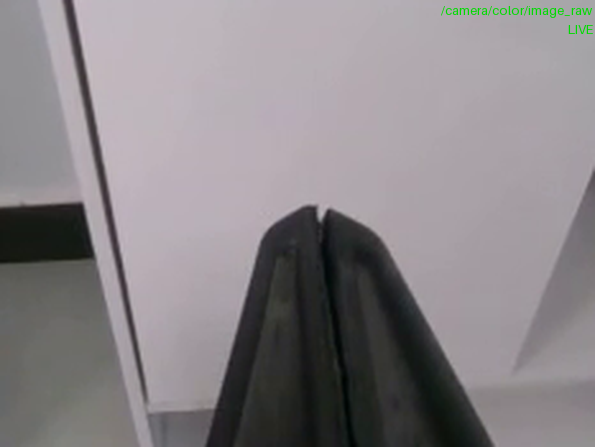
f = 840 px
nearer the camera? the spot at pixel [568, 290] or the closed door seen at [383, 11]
the closed door seen at [383, 11]

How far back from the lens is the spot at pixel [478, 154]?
41.2 cm

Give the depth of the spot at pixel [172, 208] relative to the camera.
41.7 cm

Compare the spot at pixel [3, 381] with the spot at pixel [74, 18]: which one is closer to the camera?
the spot at pixel [74, 18]

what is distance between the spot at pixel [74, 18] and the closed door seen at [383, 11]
12.6 cm

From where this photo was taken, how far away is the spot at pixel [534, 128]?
40.5 cm

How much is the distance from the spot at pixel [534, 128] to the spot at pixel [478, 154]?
2.8 cm

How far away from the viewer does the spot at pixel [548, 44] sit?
37.1 cm

